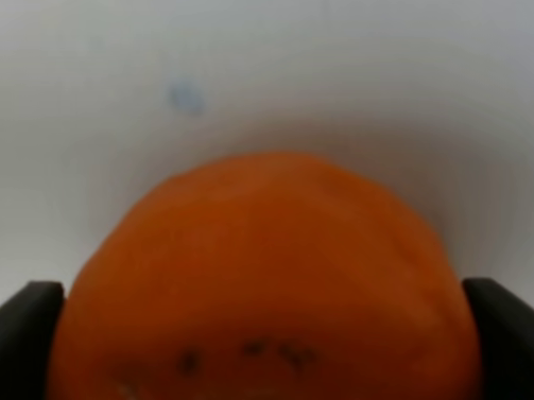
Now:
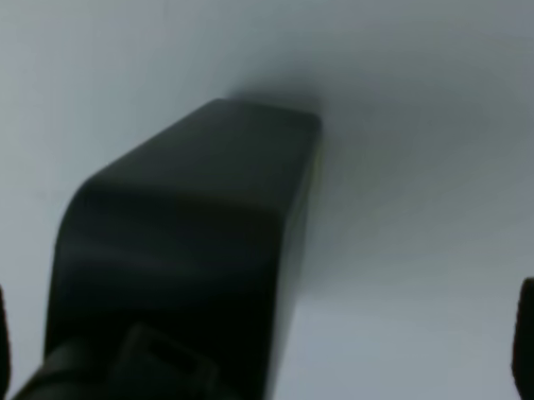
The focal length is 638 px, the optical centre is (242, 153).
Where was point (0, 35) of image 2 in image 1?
out of view
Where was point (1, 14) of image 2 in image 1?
out of view
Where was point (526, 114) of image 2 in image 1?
[63, 120]
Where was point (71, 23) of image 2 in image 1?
out of view
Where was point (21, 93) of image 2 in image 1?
out of view
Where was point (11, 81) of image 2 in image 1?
out of view
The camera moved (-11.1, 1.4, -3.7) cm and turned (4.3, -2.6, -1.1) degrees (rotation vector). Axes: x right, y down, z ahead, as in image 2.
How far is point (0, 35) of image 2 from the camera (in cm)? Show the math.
Same point in image 1: out of view, so can't triangulate
Estimated depth ≈ 20.2 cm
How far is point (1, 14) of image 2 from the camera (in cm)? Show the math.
Same point in image 1: out of view, so can't triangulate
Estimated depth ≈ 20.0 cm
